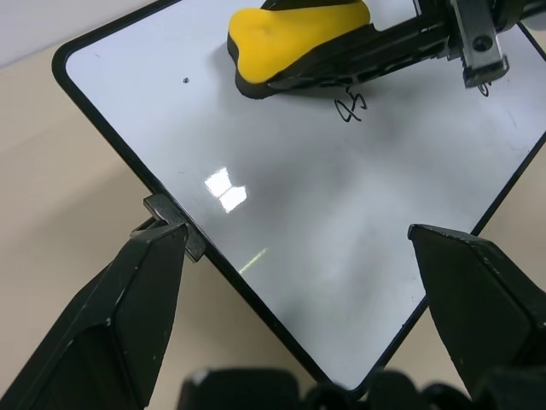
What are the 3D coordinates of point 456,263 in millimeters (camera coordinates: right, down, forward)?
(45, 14, 81)

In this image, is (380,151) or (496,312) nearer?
(496,312)

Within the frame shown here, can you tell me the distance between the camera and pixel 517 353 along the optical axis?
0.205 ft

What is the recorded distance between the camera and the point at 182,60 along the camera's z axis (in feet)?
0.48

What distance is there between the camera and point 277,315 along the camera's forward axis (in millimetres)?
142

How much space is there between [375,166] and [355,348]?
88 millimetres

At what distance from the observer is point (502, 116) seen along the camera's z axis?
216 mm

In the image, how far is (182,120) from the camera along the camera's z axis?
141mm

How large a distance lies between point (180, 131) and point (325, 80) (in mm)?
66

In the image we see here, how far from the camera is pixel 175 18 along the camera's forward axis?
14.8 cm

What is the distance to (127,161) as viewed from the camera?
13.1cm

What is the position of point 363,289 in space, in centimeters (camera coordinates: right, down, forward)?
(4.3, 3.9, 15.7)

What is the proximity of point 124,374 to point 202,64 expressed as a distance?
0.13m

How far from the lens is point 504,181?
0.675 feet

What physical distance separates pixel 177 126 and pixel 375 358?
0.14 meters

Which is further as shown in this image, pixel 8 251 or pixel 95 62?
pixel 8 251

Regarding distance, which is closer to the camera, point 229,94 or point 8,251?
point 229,94

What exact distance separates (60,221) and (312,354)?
19.9 cm

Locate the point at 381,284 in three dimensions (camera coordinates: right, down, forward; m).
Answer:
(0.052, 0.038, 0.161)

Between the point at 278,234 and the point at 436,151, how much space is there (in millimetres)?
108

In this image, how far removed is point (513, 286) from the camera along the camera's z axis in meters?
0.07

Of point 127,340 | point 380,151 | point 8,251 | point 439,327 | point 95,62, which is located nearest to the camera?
point 127,340

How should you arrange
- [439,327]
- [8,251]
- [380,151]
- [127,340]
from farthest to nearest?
[8,251], [380,151], [439,327], [127,340]
